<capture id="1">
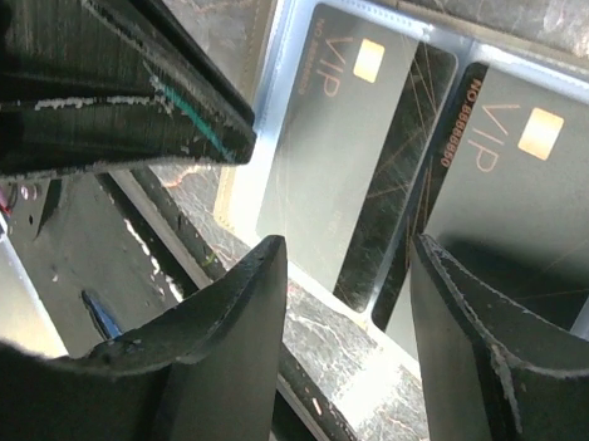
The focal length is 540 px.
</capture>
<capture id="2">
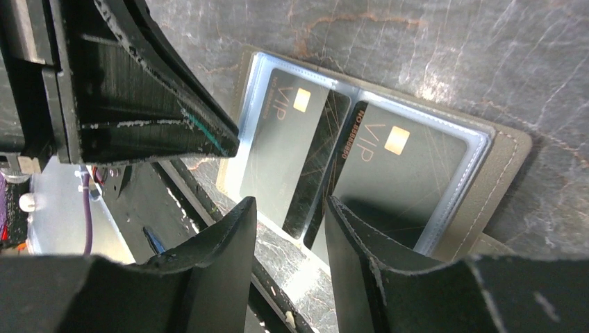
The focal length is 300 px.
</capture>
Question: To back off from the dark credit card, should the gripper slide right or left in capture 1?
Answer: left

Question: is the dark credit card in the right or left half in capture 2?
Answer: right

